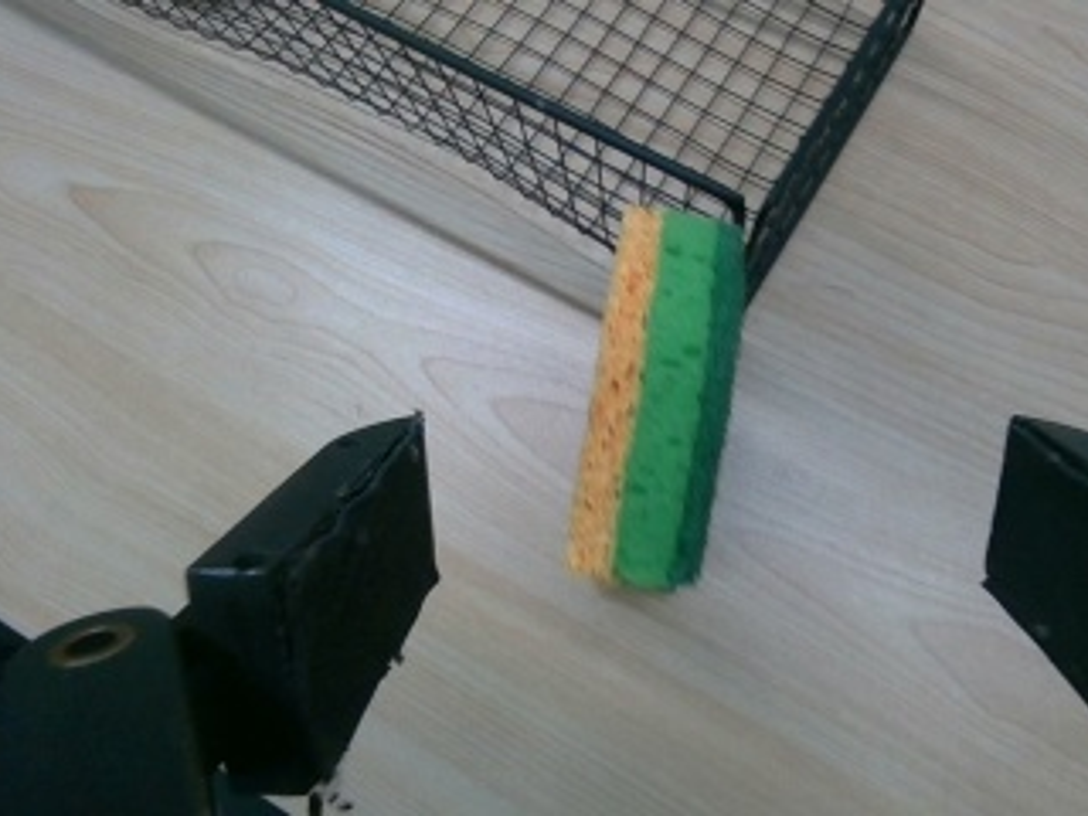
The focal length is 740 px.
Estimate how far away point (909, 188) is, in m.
0.260
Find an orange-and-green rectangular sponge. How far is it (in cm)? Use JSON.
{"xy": [654, 399], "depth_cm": 13.8}
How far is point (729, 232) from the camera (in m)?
0.155
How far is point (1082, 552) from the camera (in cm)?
7.8
